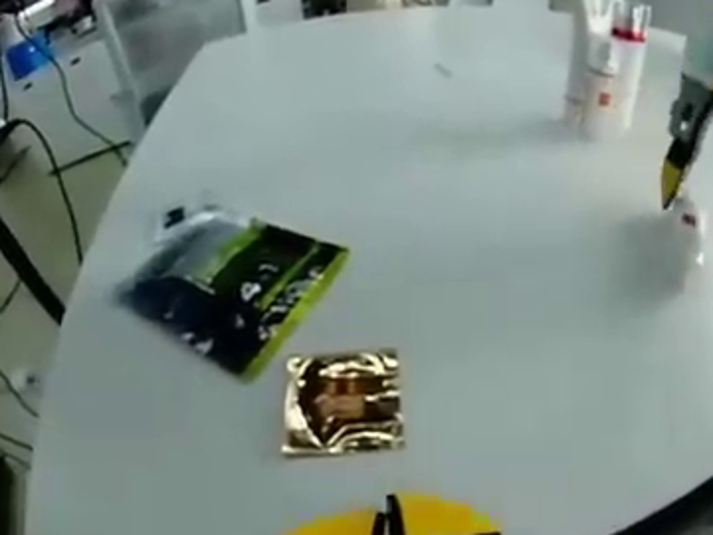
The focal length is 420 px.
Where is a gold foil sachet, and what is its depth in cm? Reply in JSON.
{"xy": [341, 401], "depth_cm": 22.4}
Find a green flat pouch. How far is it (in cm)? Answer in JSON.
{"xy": [234, 282], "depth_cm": 28.2}
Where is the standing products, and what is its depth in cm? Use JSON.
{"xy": [605, 22], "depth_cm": 32.2}
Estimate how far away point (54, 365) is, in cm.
24.7
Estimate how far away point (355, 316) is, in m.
0.262
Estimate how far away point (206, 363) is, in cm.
24.4
